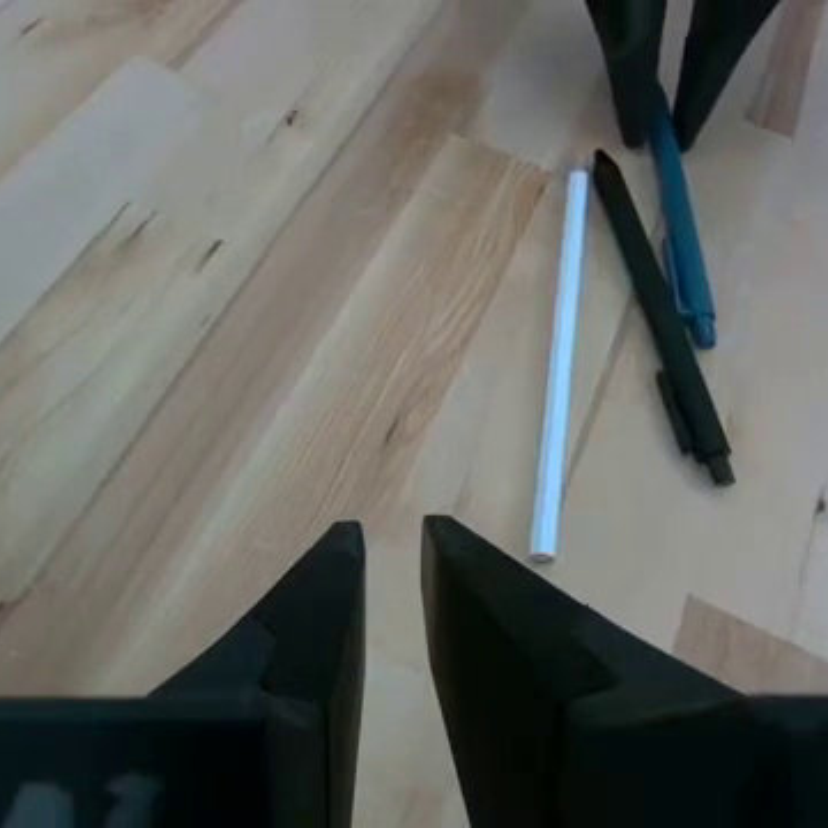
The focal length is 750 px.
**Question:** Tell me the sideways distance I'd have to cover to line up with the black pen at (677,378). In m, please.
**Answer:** It comes to 0.108 m right.

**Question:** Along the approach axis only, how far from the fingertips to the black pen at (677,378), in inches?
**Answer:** 5.5 in ahead.

